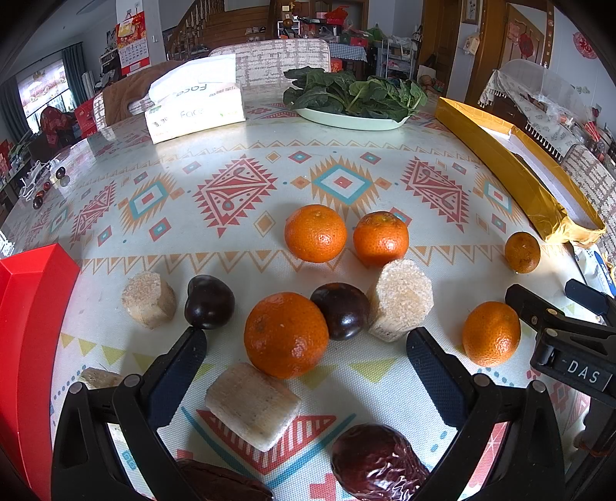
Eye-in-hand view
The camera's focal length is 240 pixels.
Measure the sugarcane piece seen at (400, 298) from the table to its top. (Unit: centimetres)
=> Around 2.7 centimetres.
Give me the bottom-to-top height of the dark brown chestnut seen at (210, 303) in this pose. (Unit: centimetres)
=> Around 2.2 centimetres.
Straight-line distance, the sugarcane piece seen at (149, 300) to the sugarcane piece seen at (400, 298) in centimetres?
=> Around 12.6 centimetres.
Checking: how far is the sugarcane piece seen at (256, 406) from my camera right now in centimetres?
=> Around 7.1 centimetres.
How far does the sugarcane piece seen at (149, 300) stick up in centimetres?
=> Around 1.9 centimetres.
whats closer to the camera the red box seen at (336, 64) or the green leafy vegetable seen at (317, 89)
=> The green leafy vegetable.
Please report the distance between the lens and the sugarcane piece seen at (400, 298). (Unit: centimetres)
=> Around 10.0 centimetres.
